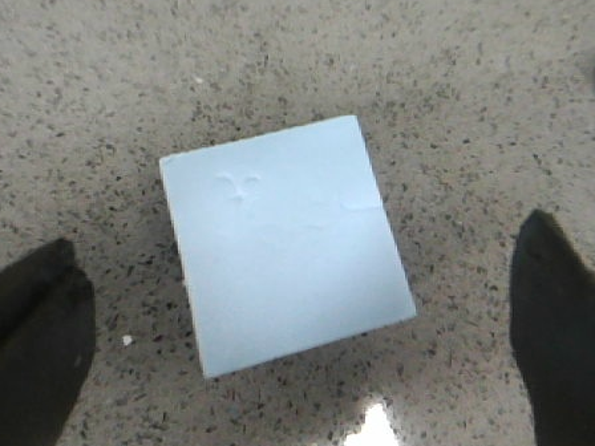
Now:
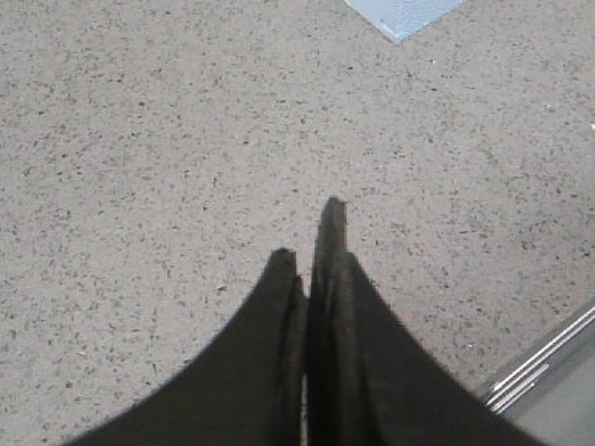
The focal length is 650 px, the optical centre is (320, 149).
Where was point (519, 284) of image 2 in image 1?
out of view
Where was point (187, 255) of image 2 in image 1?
out of view
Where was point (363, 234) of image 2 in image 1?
out of view
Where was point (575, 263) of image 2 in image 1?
out of view
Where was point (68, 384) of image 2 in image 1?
out of view
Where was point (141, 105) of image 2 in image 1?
hidden
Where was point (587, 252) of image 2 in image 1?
out of view
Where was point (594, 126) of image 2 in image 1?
out of view
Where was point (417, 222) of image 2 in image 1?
out of view
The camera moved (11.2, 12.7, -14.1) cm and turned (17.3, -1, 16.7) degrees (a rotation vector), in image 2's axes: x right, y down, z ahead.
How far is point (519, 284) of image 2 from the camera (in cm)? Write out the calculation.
Match in image 1: out of view, so can't triangulate
Depth by eye: about 29.8 cm
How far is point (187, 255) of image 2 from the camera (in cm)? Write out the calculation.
Match in image 1: out of view, so can't triangulate
Depth by eye: about 30.7 cm
